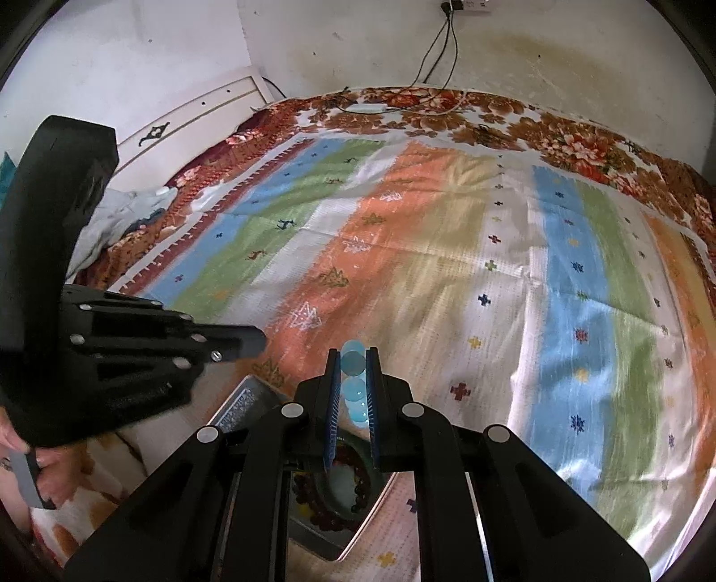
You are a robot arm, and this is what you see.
> For this image, determine the depth of the floral sheet at (448, 108).
28.8 inches.
> For this image, determine the depth of the point at (371, 284).
13.6 inches.
> For this image, determine the depth of the point at (561, 468).
6.5 inches.
> For this image, determine the depth of the point at (219, 196).
23.4 inches.
> For this image, determine the depth of the point at (507, 193).
17.3 inches.
> For this image, determine the depth of the point at (496, 474).
2.0 inches.
> Measure how far the point at (496, 474) and the floral sheet at (448, 108) are from each other.
39.0 inches.
> What's the z-distance of the point at (588, 310) from the camera?
10.5 inches.
